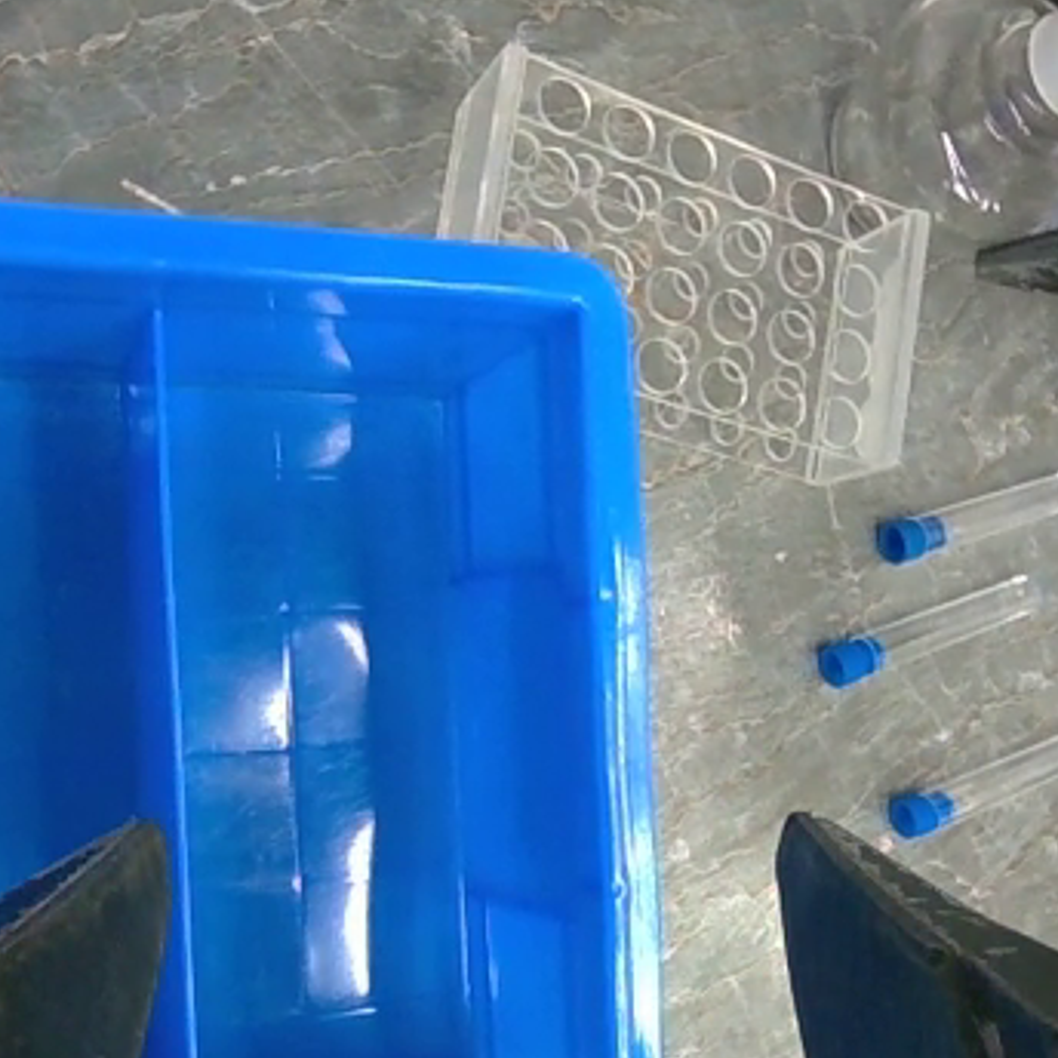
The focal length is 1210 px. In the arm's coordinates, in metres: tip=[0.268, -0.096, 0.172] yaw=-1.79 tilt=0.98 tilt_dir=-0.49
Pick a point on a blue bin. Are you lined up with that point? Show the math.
Blue bin: at (69, 521)
Spot straight below the gripper: (245, 800)
Offset right in the image ≈ -0.041 m
Offset up in the image ≈ 0.067 m
Image right, in the arm's axes = (cos(yaw), sin(yaw)) = (cos(-1.79), sin(-1.79)) = (-0.217, -0.976)
Image up, in the arm's axes = (-sin(yaw), cos(yaw)) = (0.976, -0.217)
Move = offset right · image right + offset up · image up = -0.041 · (-0.217, -0.976) + 0.067 · (0.976, -0.217) = (0.074, 0.025) m
Target = tip + move = (0.268, -0.096) + (0.074, 0.025) = (0.342, -0.071) m
Length of the move = √(0.074² + 0.025²) = 0.078 m
Lined up (within 0.02 m)? 0.078 ≥ 0.02, so no
